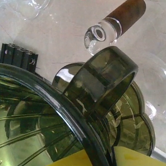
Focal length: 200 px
Which way and how far, on each of its three axes, should the hand travel to reach the wooden-sleeved handle located at (125, 11)? Tell me briefly.

Looks like 1.5cm right, 5.3cm up and 11.3cm forward.

Need the left-right offset of the dark olive dripper located at (8, 131) wrt the fingertips. Tell me briefly.

Approximately 6.4cm left.

Please estimate how far the dark olive dripper located at (8, 131) lies ahead of the gripper tips along its pointing axis. Tell me briefly.

Looks like 3.1cm.

